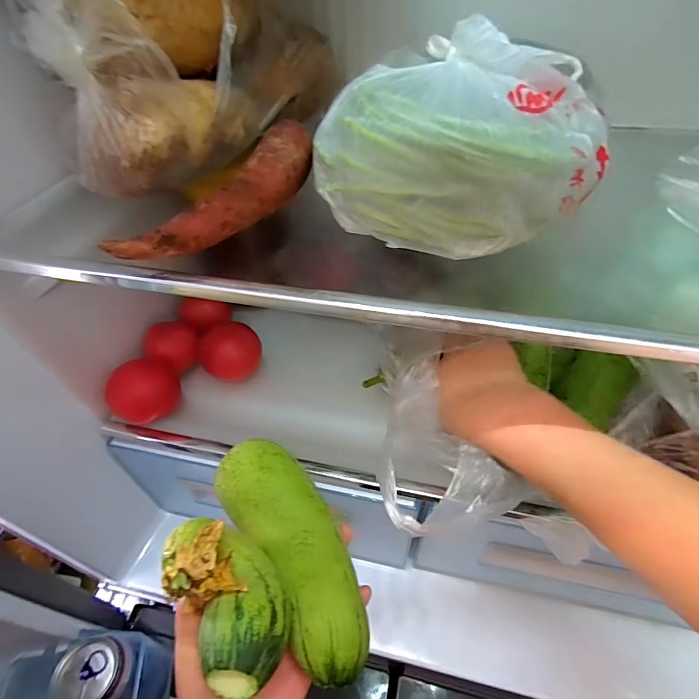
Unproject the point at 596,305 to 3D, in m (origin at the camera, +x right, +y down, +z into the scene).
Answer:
(0.263, -0.047, 0.431)

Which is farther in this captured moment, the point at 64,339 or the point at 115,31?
the point at 64,339

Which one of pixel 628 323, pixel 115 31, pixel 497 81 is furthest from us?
pixel 628 323

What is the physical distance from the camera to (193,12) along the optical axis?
0.28 meters

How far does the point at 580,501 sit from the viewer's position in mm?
255

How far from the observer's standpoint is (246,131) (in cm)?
34.1

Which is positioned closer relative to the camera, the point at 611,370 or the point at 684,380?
the point at 684,380

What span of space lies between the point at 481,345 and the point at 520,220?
0.13 metres

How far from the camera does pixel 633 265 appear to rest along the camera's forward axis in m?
0.40

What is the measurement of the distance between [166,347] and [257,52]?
0.30 metres

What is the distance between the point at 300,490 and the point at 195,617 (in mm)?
101

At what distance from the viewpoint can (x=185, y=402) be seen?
0.47 m

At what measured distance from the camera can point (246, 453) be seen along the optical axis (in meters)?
0.33

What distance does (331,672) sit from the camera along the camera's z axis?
24.7 centimetres

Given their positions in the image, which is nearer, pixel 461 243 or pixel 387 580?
pixel 461 243

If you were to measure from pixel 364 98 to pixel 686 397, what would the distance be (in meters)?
0.31

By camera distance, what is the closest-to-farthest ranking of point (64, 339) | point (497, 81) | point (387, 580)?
point (497, 81) < point (64, 339) < point (387, 580)

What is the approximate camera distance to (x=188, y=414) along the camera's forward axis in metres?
0.47

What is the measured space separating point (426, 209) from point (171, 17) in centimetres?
21.7

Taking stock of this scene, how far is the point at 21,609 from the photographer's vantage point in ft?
1.22

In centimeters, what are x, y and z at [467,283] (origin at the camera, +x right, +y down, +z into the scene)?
(13.3, -7.5, 45.9)

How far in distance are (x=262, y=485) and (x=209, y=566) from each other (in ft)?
0.25

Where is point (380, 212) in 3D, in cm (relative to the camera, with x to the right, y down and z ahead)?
(1.9, -8.4, 24.9)
